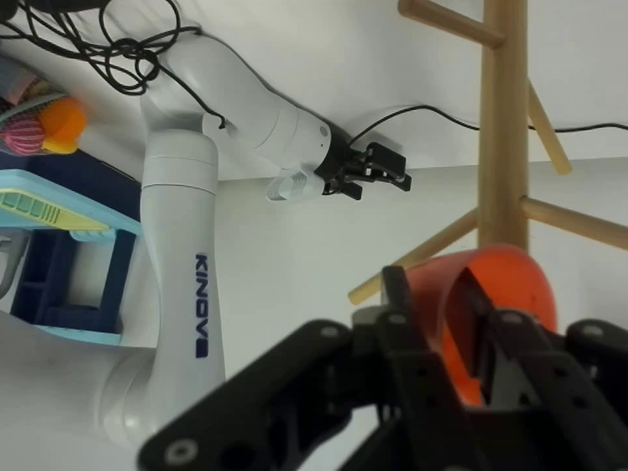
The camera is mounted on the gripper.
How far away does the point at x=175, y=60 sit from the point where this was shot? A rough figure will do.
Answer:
approximately 47 cm
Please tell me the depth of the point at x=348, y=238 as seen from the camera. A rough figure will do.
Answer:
approximately 78 cm
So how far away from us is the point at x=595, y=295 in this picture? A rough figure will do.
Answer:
approximately 60 cm
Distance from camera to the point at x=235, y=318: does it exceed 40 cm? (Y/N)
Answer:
Y
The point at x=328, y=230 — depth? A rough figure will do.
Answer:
approximately 80 cm
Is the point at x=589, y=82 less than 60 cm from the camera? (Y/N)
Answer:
Y
